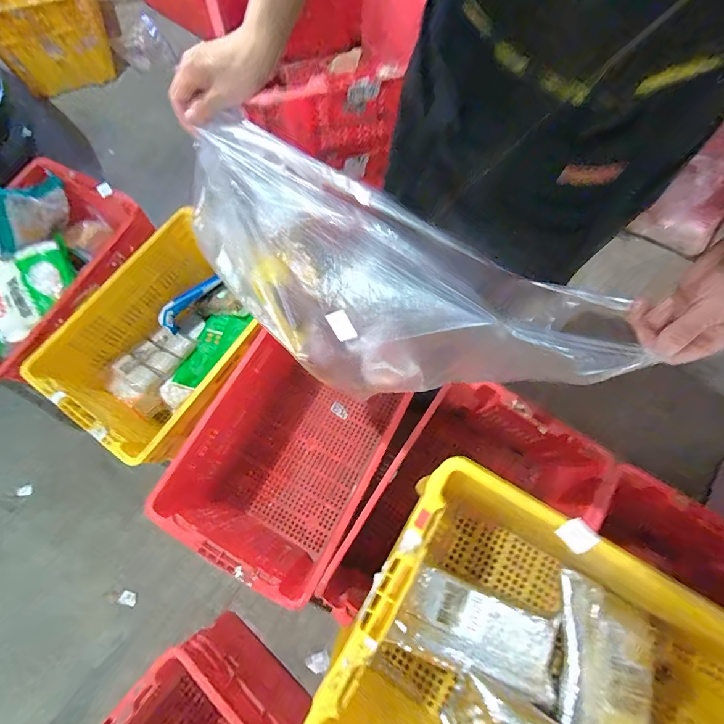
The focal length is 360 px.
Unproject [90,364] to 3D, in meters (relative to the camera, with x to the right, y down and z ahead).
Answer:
(-0.769, 0.006, 1.029)

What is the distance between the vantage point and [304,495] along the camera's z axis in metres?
1.05

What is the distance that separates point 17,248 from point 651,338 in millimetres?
1439

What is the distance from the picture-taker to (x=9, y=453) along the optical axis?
3.600 ft

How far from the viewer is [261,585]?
0.72 m

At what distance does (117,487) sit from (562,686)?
120.2 centimetres

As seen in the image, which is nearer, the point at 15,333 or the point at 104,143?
the point at 15,333

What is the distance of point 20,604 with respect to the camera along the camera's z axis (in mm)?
989

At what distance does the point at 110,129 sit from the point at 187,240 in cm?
79.6

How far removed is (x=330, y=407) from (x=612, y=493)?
736 mm

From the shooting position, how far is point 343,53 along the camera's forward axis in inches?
42.28

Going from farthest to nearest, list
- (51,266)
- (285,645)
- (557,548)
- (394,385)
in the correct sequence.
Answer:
(51,266) → (285,645) → (557,548) → (394,385)

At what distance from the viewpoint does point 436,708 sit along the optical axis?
63.8cm

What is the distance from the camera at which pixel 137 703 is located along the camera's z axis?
0.66 m

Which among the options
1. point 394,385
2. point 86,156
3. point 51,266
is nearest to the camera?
point 394,385

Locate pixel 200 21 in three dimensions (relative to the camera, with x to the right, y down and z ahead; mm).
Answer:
(-665, -1399, 1493)

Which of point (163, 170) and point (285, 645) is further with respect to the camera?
point (163, 170)

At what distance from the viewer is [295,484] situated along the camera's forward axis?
3.498ft

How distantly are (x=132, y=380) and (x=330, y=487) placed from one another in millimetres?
634

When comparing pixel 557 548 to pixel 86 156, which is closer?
pixel 557 548

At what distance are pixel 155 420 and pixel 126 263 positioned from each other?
44.9 cm

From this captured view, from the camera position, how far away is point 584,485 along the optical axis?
31.19 inches

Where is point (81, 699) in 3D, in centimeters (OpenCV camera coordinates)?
(-69.8, 83.9, 90.4)
